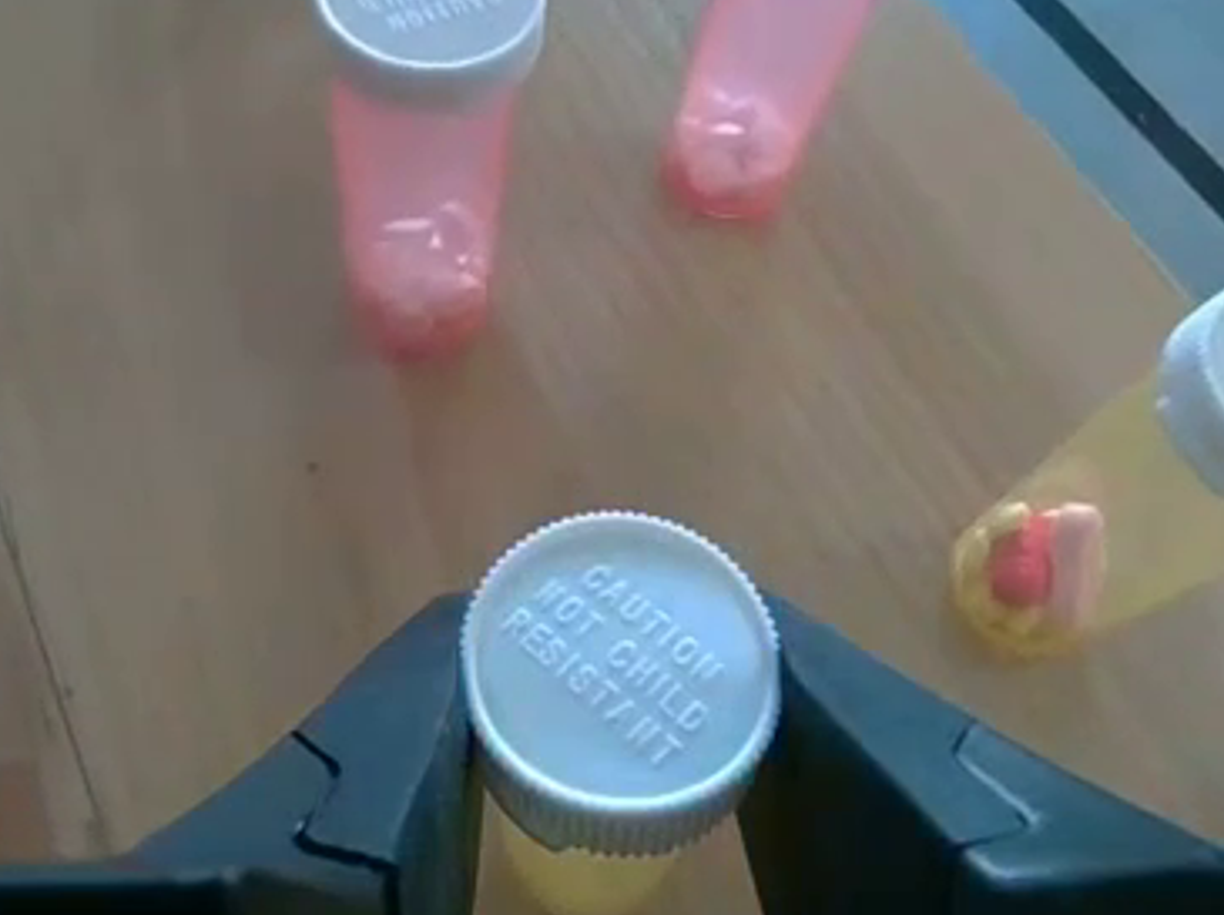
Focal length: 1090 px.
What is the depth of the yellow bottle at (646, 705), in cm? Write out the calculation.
Physical span: about 2.4 cm
Opposite edges: (482, 743), (780, 675)
Span in pixels = sqrt((780 - 482)^2 + (743 - 675)^2) = 306 px
Depth = focal length * physical span / span in pixels = 1090 * 2.4 / 306 = 8.5 cm
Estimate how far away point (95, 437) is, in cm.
16.0
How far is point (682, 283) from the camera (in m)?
0.188
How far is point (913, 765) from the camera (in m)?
0.069
